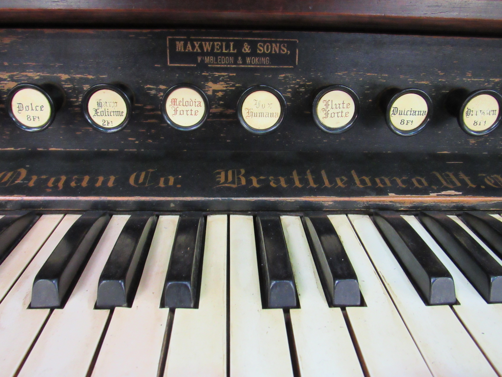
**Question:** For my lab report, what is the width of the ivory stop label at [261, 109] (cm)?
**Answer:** Maybe 2.4 centimeters.

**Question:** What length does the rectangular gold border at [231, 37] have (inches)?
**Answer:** Best guess, 3.1 inches.

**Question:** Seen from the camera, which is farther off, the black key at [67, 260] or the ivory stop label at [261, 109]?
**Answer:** The ivory stop label, I'd say.

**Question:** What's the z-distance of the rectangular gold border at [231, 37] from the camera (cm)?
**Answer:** About 26.3 centimeters from the camera.

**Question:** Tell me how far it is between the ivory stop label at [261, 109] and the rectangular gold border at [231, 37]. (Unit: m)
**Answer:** Around 0.047 meters.

